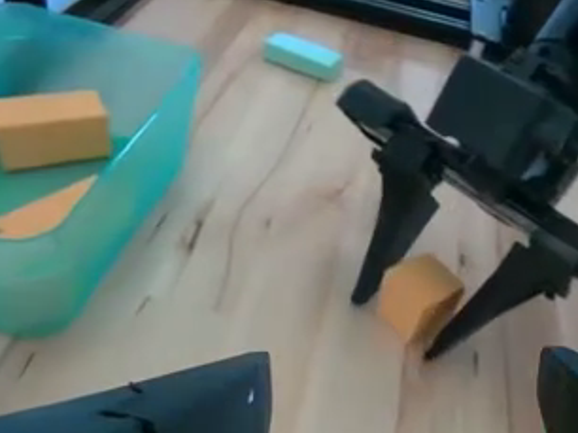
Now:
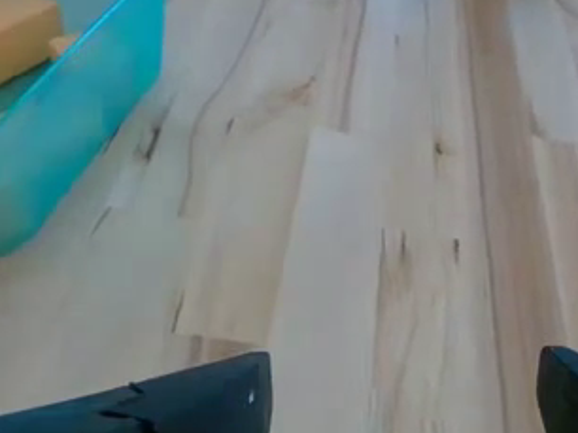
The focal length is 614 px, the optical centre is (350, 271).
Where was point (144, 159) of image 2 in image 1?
[186, 250]
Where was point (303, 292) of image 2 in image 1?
[327, 394]
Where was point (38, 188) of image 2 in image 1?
[89, 275]
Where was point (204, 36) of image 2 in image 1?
[248, 135]
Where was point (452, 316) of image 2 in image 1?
[469, 429]
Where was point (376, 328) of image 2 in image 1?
out of view
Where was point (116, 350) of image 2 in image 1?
out of view
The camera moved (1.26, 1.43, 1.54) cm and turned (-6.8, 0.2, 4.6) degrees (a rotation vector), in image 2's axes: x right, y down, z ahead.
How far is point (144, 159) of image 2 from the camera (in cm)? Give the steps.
Match in image 1: (186, 250)
Lens distortion: small
Corrected for the turn = (186, 250) rotated by (6.8, -0.2, -4.6) degrees = (178, 190)
Disparity in x = 178 - 144 = 34 px
Pixels from centre = 178 - 350 = -172 px
Depth = (focal length * move right - pixels from centre * move ahead) / disparity = (614 * 1.26 - (-172) * 1.54) / 34 = (773.64 - (-264.88)) / 34 = 1038.52 / 34 = 30.5 cm
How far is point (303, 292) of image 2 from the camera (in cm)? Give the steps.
Match in image 1: (327, 394)
Lens distortion: small
Corrected for the turn = (327, 394) rotated by (6.8, -0.2, -4.6) degrees = (332, 321)
Disparity in x = 332 - 303 = 29 px
Pixels from centre = 332 - 350 = -18 px
Depth = (focal length * move right - pixels from centre * move ahead) / disparity = (614 * 1.26 - (-18) * 1.54) / 29 = (773.64 - (-27.72)) / 29 = 801.36 / 29 = 27.6 cm
